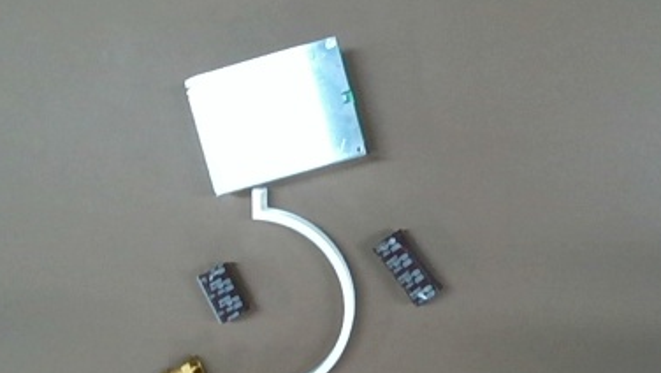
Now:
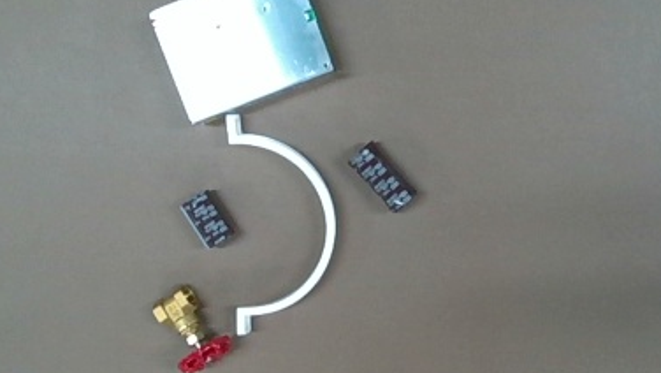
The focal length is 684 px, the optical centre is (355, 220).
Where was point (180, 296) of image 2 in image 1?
[187, 368]
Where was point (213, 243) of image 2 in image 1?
[226, 319]
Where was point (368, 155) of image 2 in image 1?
[394, 245]
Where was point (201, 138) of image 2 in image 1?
[225, 208]
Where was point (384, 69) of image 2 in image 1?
[419, 156]
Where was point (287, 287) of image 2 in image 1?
[298, 371]
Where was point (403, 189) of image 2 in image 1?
[428, 283]
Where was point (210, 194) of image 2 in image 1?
[228, 267]
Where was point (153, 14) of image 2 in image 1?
[189, 82]
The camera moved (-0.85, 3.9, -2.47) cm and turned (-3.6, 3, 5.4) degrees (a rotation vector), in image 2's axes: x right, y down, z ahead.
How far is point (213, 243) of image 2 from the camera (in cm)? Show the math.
Same point in image 1: (226, 319)
Lens distortion: small
Without the rotation = (226, 319) rotated by (3.6, -3, -5.4) degrees = (198, 290)
Parallax in y = 290 − 243 = 47 px
Pixels from centre = 290 − 220 = 70 px
Depth = (focal length × move down − pixels from centre × move ahead) / parallax = (684 × 3.9 − 70 × (-2.47)) / 47 = (2667.6 − (-172.9)) / 47 = 2840.5 / 47 = 60.4 cm
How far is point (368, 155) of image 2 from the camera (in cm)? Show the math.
Same point in image 1: (394, 245)
Lens distortion: small
Without the rotation = (394, 245) rotated by (3.6, -3, -5.4) degrees = (358, 200)
Parallax in y = 200 − 155 = 45 px
Pixels from centre = 200 − 220 = -20 px
Depth = (focal length × move down − pixels from centre × move ahead) / parallax = (684 × 3.9 − (-20) × (-2.47)) / 45 = (2667.6 − 49.4) / 45 = 2618.2 / 45 = 58.2 cm
